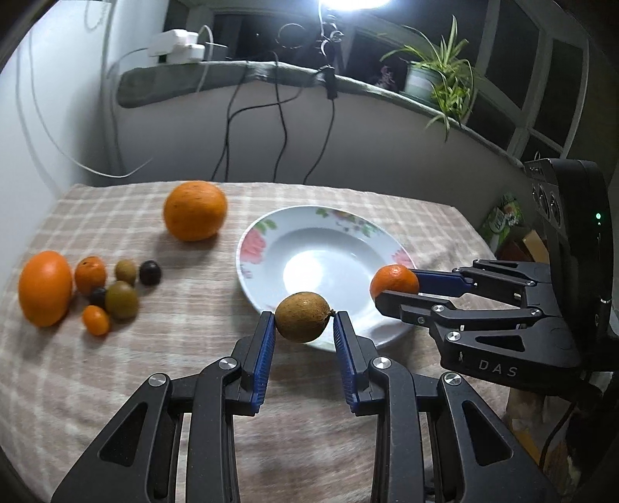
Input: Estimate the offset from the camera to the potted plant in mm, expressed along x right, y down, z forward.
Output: [264, -325, 325]
